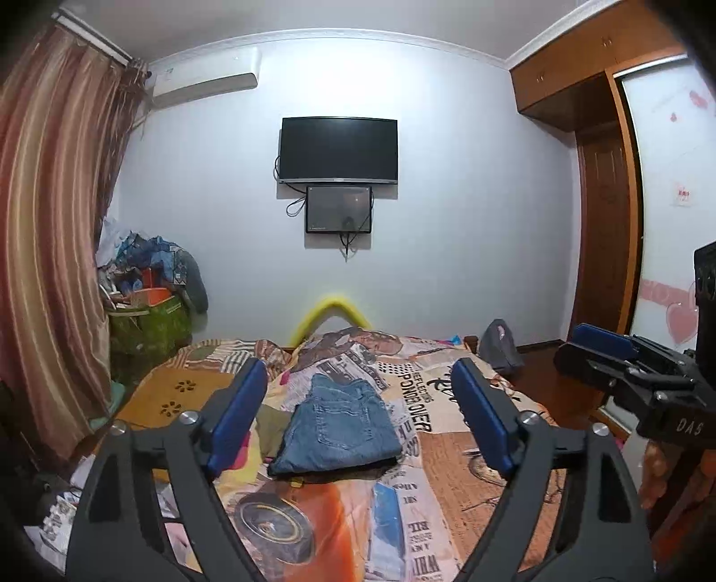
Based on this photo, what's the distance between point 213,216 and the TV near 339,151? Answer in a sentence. The Euclidean distance from point 213,216 to the TV near 339,151 measures 3.0 feet.
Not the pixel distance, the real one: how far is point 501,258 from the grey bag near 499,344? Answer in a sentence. The grey bag near 499,344 lies at a distance from point 501,258 of about 2.1 feet.
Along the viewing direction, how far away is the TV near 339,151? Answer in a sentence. From the lens, the TV near 339,151 is about 5.0 feet away.
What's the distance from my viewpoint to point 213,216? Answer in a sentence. Point 213,216 sits 5.2 feet from the camera.
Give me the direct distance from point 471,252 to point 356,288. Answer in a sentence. Point 471,252 and point 356,288 are 2.8 feet apart.
